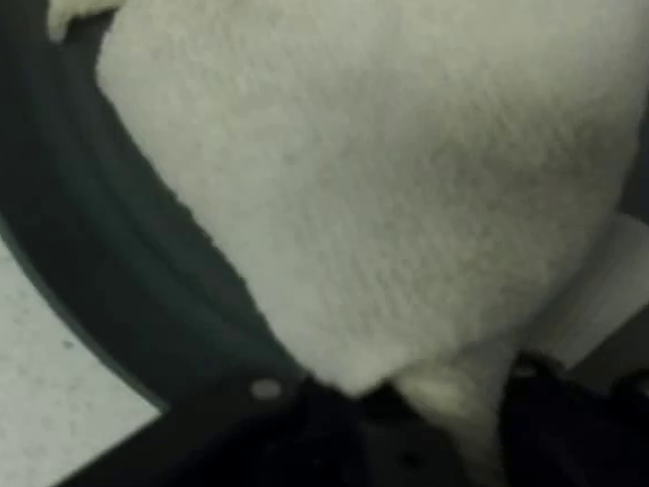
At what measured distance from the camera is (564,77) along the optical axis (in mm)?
131

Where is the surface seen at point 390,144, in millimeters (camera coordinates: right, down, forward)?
(10, -15, 129)

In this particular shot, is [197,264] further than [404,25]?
Yes

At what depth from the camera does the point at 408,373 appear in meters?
0.125

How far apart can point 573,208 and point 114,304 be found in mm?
95

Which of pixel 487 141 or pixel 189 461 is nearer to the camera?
pixel 189 461

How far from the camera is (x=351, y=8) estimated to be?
133mm

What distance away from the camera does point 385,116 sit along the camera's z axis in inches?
5.11

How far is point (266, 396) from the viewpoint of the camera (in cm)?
11.8

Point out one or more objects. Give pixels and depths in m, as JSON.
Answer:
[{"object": "towel", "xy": [399, 99], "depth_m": 0.130}]

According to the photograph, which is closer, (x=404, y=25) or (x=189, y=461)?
(x=189, y=461)

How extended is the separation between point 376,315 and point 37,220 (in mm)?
81

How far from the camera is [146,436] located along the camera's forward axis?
10.8 cm

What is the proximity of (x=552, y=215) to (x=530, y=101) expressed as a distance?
1.8 centimetres

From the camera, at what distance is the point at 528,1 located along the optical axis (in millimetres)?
132

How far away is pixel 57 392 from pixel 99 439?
18 millimetres

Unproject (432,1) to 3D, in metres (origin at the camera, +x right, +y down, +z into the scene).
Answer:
(0.017, -0.038, 0.132)

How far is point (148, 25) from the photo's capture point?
0.457 ft
